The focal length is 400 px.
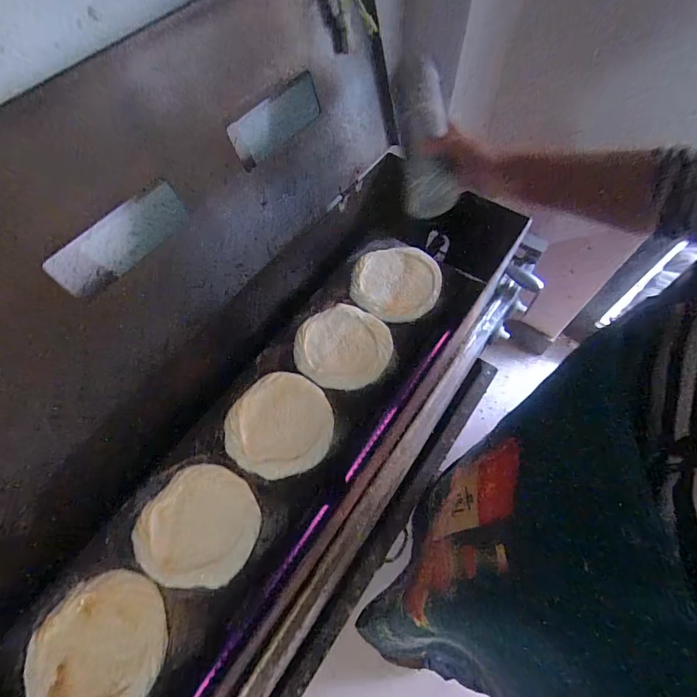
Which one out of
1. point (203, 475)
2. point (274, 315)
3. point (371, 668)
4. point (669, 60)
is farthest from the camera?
point (371, 668)

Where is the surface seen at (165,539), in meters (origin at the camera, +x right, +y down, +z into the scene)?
(-0.220, 0.228, 0.473)

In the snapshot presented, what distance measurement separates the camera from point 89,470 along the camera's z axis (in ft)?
1.550

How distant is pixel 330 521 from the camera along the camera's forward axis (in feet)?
2.065

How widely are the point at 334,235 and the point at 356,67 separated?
0.774 ft

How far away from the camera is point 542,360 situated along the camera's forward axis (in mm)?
1501

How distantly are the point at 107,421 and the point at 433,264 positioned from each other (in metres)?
0.531

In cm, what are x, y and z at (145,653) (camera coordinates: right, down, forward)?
(-22.1, 33.2, 43.1)

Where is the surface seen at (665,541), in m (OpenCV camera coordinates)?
(0.151, 0.092, 0.191)

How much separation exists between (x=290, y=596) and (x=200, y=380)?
0.338 m

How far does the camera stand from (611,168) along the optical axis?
43.0 cm

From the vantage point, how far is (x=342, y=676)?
42.65 inches

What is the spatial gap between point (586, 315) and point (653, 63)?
83.9 centimetres

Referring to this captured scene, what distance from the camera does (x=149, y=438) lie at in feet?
1.649

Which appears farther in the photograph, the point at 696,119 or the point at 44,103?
the point at 696,119

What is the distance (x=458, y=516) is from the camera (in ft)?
1.408

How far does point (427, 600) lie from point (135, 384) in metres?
0.429

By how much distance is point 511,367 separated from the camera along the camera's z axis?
149.8cm

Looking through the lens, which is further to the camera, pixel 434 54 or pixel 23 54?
pixel 434 54

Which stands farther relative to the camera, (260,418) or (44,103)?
(260,418)

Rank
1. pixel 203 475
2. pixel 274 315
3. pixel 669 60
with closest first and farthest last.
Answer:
pixel 203 475
pixel 274 315
pixel 669 60

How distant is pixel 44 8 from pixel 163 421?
1.352 ft

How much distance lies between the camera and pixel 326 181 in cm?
62.7
